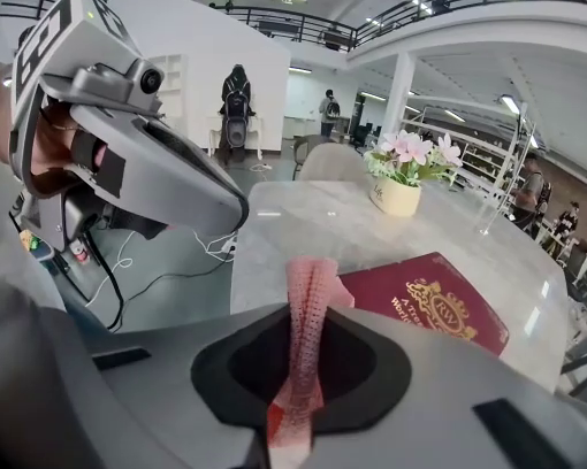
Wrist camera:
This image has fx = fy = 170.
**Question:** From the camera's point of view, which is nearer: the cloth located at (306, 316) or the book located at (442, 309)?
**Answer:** The cloth.

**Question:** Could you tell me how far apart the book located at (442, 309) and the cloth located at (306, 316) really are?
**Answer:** About 6 inches.

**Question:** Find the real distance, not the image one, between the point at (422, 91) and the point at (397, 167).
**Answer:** About 224 inches.

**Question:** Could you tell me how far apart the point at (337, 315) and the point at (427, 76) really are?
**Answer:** About 201 inches.

